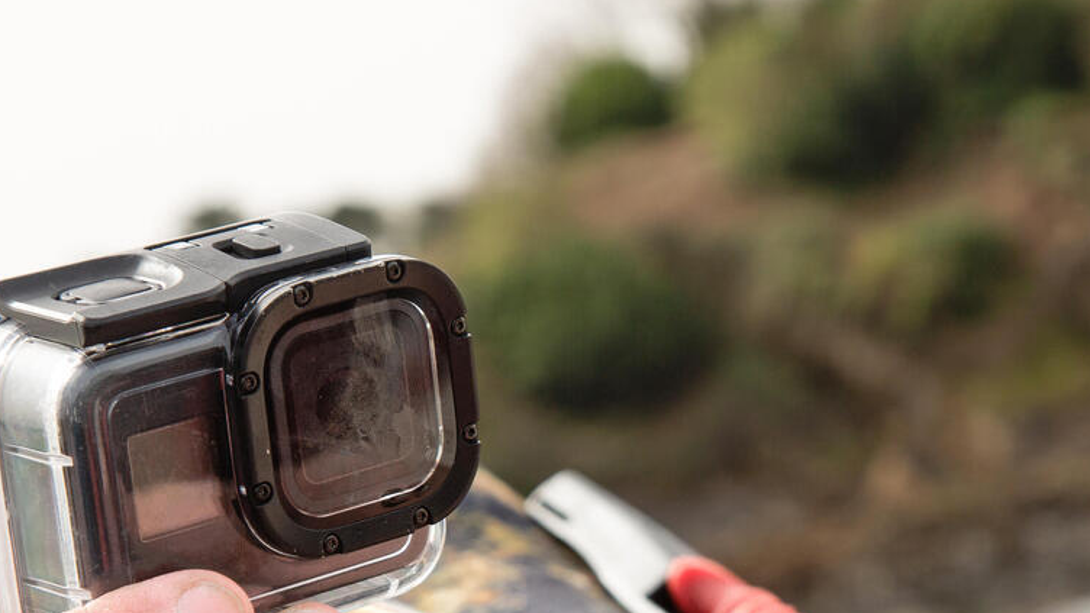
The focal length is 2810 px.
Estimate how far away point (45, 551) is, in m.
0.405
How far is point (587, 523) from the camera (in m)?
0.706
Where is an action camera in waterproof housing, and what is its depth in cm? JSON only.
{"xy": [218, 418], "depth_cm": 40.9}
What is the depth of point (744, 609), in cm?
63.8
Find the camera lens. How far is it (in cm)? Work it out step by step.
Pixel: (357, 407)
Opposite edges: (335, 518), (377, 294)
Size in pixels = √((377 - 335)² + (518 - 294)²) = 228 px
Physical size ≈ 3.4 cm
Depth = focal length · physical size / size in pixels = 2810 · 3.4 / 228 = 41.9 cm
